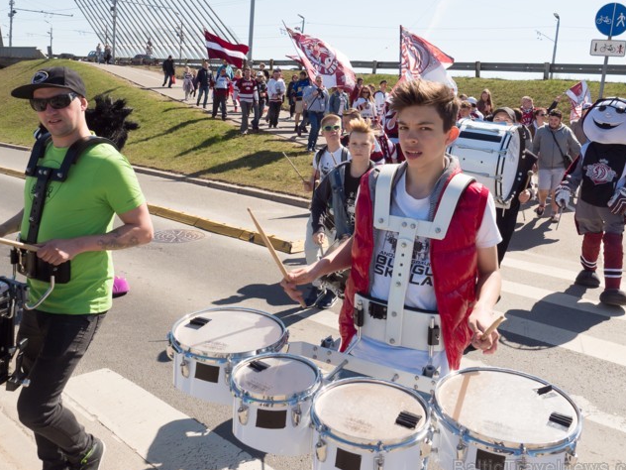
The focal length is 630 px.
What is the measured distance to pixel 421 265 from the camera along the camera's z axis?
261 cm

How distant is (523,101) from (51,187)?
13.5m

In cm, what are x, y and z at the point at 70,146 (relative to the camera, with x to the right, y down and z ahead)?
(-120, -44, 313)

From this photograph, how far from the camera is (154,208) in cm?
1206

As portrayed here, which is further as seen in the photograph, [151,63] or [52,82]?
[151,63]

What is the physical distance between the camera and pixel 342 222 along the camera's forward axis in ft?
18.9

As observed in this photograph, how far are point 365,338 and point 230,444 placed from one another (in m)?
1.73

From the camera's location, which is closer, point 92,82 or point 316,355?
point 316,355

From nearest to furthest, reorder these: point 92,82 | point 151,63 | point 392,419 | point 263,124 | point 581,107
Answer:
point 392,419
point 581,107
point 263,124
point 92,82
point 151,63

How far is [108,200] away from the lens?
3102 mm

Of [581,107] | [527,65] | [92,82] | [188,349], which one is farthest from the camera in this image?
[92,82]

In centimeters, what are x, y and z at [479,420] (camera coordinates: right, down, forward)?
(59, 66, 224)

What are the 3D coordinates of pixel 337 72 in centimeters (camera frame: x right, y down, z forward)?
(57, -383, 1498)

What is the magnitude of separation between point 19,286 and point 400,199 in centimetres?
197

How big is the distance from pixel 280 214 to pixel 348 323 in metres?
9.20

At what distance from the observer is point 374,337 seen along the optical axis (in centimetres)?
274

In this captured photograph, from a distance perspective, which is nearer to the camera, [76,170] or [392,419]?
[392,419]

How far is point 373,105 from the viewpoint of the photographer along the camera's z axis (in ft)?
57.1

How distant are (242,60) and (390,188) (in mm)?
19557

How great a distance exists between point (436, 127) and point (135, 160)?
697 inches

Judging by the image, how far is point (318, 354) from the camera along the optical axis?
2817 millimetres

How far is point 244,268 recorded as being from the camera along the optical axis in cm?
840

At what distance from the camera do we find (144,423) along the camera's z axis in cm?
429
